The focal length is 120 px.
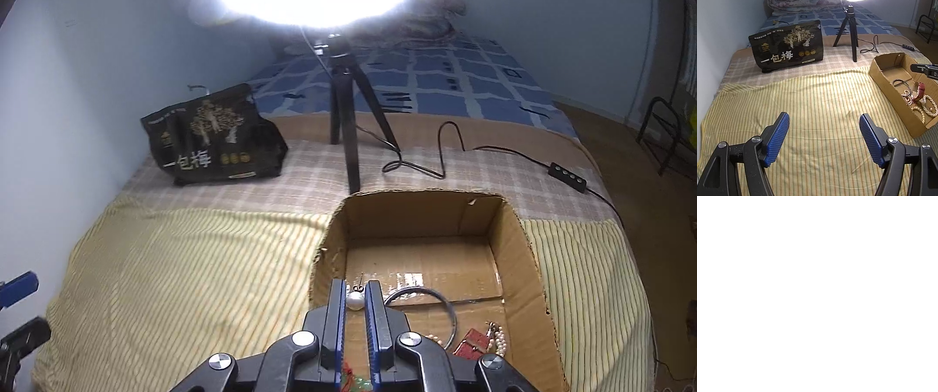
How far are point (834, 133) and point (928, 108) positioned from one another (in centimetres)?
30.1

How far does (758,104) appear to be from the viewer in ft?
1.081

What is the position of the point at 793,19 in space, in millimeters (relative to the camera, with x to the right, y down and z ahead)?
(-189, -584, 795)

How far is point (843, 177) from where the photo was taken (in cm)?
21.8

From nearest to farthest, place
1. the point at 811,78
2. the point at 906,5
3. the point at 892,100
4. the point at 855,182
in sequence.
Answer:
the point at 855,182 → the point at 892,100 → the point at 811,78 → the point at 906,5

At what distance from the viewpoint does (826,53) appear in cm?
46.4

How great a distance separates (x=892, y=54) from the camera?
34.7 cm

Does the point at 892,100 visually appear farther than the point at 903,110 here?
Yes

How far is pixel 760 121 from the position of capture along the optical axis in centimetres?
29.8

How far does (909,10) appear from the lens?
1.241 m

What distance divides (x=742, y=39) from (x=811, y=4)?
685mm

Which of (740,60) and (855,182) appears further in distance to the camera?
(740,60)

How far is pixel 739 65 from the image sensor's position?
17.90 inches

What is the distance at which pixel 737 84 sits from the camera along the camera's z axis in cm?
38.7

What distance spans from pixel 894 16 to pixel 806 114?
6.886 feet

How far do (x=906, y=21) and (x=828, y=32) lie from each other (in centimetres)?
190.1

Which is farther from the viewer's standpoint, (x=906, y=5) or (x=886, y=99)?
(x=906, y=5)

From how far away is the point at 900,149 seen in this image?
65 millimetres

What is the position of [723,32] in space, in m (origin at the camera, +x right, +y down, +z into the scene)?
(-0.429, -0.272, 0.385)

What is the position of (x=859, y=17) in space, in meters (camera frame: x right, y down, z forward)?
(0.340, -0.642, 0.810)

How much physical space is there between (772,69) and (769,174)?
340 millimetres

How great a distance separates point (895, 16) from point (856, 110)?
204.0cm

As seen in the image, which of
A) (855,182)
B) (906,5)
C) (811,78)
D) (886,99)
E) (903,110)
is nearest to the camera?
(855,182)
